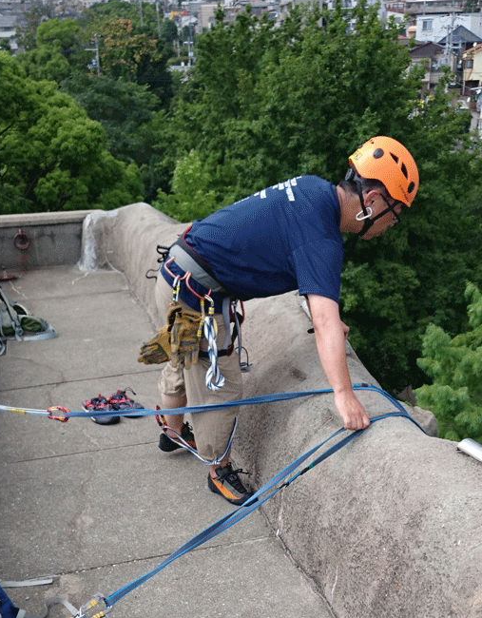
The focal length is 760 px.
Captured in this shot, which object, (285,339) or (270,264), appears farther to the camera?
(285,339)

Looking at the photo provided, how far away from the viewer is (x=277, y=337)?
160 inches

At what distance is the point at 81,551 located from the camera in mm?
3189

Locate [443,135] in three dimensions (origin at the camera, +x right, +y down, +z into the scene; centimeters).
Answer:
(526, -451, 1973)

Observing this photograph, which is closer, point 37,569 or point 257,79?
point 37,569

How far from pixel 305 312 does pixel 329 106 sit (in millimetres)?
14863

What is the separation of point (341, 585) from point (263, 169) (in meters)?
16.4

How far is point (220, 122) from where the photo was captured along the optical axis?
30.8 m

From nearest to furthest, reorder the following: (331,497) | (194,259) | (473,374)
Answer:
(331,497) < (194,259) < (473,374)

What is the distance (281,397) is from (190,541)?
0.81m

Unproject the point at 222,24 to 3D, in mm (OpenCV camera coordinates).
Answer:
(-719, -11352, 30448)

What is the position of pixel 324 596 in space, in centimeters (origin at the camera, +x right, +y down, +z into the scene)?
(31, 108, 280)

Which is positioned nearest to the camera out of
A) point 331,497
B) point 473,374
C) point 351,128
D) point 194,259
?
point 331,497

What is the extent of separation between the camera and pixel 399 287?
17.7m

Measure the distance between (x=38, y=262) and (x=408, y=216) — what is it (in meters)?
12.5

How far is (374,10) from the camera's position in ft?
62.8

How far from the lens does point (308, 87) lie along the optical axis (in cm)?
1759

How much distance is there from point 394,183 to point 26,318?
12.6 ft

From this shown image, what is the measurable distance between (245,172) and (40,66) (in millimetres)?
48623

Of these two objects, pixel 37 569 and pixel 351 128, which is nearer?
pixel 37 569

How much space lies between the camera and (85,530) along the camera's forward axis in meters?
3.34

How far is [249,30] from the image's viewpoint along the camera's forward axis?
1186 inches

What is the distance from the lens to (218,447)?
356cm
